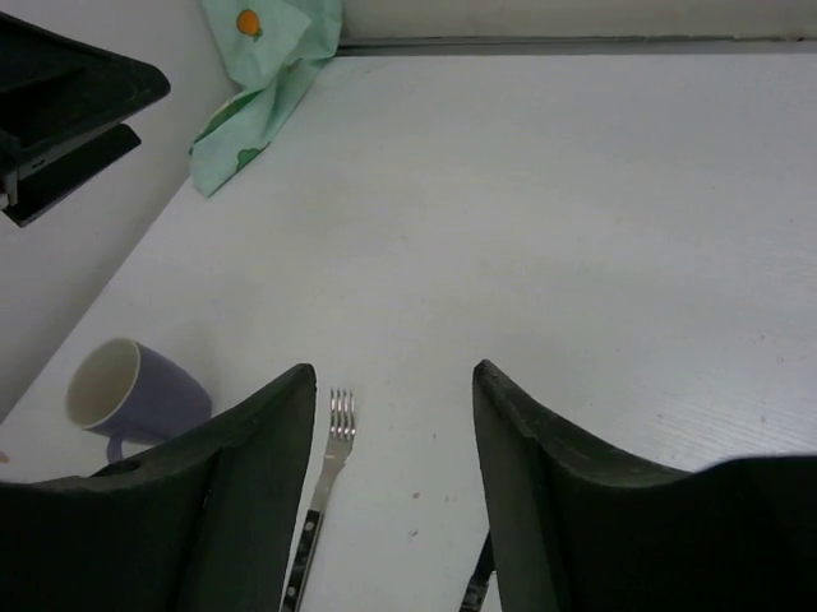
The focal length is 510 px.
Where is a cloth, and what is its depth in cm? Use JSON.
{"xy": [268, 78], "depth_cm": 69.6}
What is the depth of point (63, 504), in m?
0.043
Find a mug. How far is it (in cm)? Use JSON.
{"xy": [134, 388], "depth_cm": 40.4}
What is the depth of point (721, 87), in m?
0.459
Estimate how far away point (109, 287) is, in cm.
66.7
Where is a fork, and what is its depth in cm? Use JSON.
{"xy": [326, 472], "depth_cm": 41.7}
